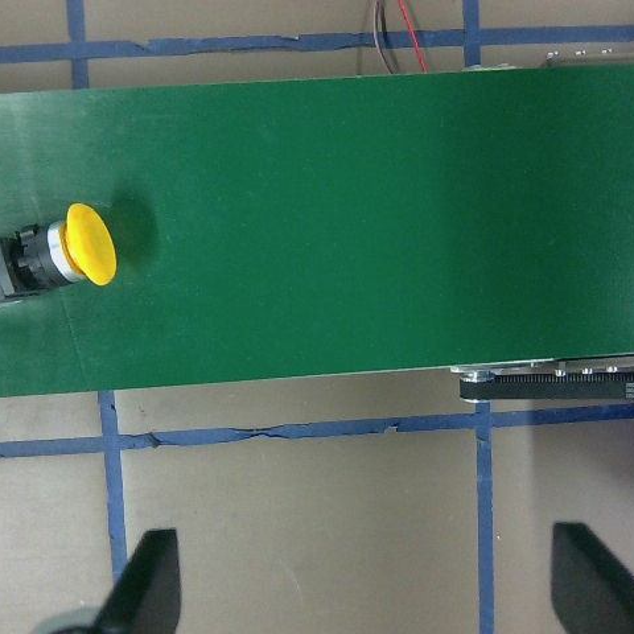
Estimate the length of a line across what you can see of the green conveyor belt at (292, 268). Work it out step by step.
True size ~ 14.3 cm
Edges: (282, 82), (298, 375)
Size in the image = sqrt((298 - 282)**2 + (375 - 82)**2) = 293 px
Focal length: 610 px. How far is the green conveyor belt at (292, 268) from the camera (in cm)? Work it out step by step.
Depth = focal length * true size / size in the image = 610 * 14.3 / 293 = 29.8 cm
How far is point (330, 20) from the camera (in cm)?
35.8
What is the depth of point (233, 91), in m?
0.291
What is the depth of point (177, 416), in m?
0.380
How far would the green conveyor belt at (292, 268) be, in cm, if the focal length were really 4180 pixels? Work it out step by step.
Depth = focal length * true size / size in the image = 4180 * 14.3 / 293 = 204.0 cm
